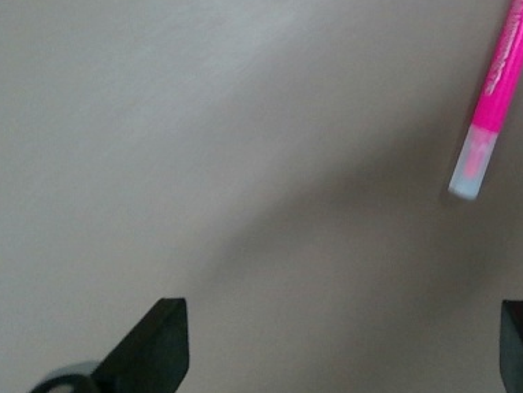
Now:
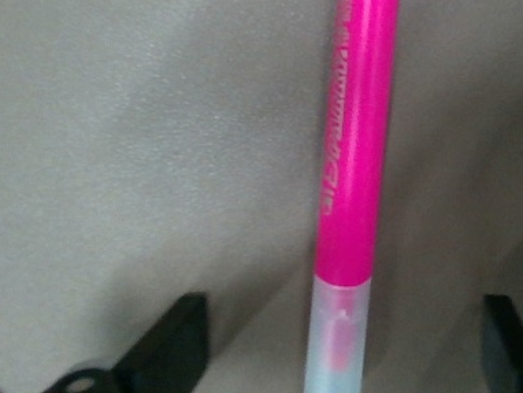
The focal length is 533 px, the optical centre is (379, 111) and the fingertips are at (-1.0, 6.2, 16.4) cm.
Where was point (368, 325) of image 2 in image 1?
[491, 157]
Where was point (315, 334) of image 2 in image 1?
[463, 154]
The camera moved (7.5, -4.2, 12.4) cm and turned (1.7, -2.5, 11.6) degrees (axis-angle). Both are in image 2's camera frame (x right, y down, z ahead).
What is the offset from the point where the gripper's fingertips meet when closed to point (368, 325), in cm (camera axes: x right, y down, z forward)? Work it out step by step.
Match in image 1: (491, 157)
Lens distortion: small
Without the rotation = (491, 157) rotated by (-1.7, 2.5, -11.6) degrees = (524, 147)
Shift in y = 147 - 325 = -178 px
Pixels from centre = 147 - 111 = 36 px
Depth = (focal length * move down - pixels from centre * move ahead) / shift = (533 * (-4.2) - 36 * 12.4) / (-178) = (-2238.6 - 446.4) / (-178) = -2685 / (-178) = 15.1 cm
Right of the camera = (x - centre x) * depth / focal length = (368 - 379) * 15.1 / 533 = -0.3 cm
Down from the camera = (y - centre y) * depth / focal length = (325 - 111) * 15.1 / 533 = 6.1 cm
From the fingertips = (right, down, depth) - fingertips = (-0.3, 6.1, 15.1) - (-1.0, 6.2, 16.4) = (0.7, -0.1, -1.3) cm
Between the fingers? yes
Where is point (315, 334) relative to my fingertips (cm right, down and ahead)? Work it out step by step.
Match in image 1: (463, 154)
Lens distortion: small
Without the rotation = (463, 154) rotated by (-1.7, 2.5, -11.6) degrees = (496, 150)
Shift in y = 150 - 334 = -184 px
Pixels from centre = 150 - 111 = 39 px
Depth = (focal length * move down - pixels from centre * move ahead) / shift = (533 * (-4.2) - 39 * 12.4) / (-184) = (-2238.6 - 483.6) / (-184) = -2722.2 / (-184) = 14.8 cm
Right of the camera = (x - centre x) * depth / focal length = (315 - 379) * 14.8 / 533 = -1.8 cm
Down from the camera = (y - centre y) * depth / focal length = (334 - 111) * 14.8 / 533 = 6.2 cm
From the fingertips = (right, down, depth) - fingertips = (-1.8, 6.2, 14.8) - (-1.0, 6.2, 16.4) = (-0.8, 0.0, -1.6) cm
Between the fingers? yes
